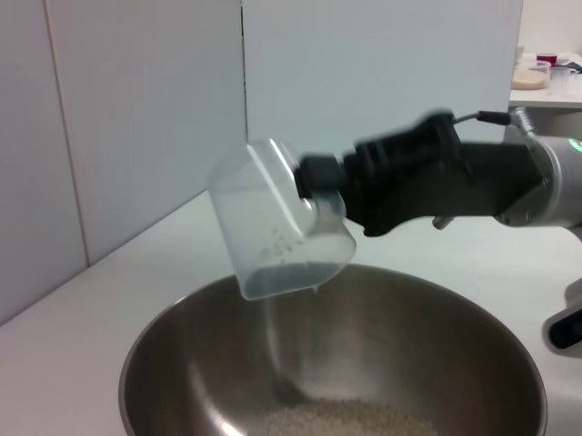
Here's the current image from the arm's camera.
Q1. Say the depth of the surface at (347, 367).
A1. 40.0 cm or so.

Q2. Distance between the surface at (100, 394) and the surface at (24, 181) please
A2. Roughly 20.4 cm in a straight line.

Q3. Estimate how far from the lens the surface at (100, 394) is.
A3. 40.8 cm.

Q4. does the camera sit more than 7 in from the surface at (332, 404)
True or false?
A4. True

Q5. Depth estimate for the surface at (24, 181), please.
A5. Estimated at 49.0 cm.

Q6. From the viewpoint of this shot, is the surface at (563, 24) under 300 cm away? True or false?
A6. True

